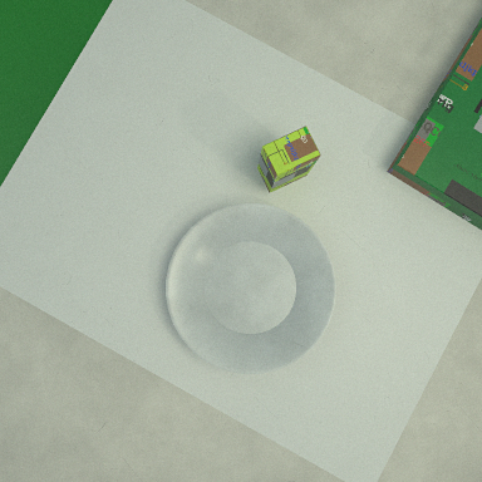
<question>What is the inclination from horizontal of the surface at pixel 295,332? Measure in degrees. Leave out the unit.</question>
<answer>26</answer>
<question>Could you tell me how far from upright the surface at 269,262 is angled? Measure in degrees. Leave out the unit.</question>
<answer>90</answer>
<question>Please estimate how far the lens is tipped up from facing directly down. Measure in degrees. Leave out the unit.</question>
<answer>5</answer>
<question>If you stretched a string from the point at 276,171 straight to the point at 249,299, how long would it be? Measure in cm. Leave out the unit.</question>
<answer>12.0</answer>
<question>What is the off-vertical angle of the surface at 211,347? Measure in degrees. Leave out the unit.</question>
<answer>65</answer>
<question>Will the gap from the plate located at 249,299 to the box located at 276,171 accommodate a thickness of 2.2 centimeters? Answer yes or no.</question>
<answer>No</answer>
